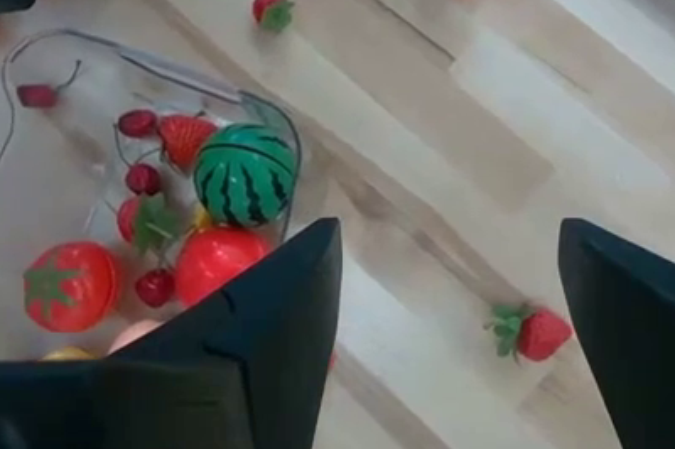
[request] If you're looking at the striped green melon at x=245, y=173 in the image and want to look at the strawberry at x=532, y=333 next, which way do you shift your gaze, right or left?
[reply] Right
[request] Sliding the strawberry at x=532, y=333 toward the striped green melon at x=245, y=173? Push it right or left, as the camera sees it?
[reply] Left
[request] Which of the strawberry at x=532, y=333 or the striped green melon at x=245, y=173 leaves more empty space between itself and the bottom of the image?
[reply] The striped green melon
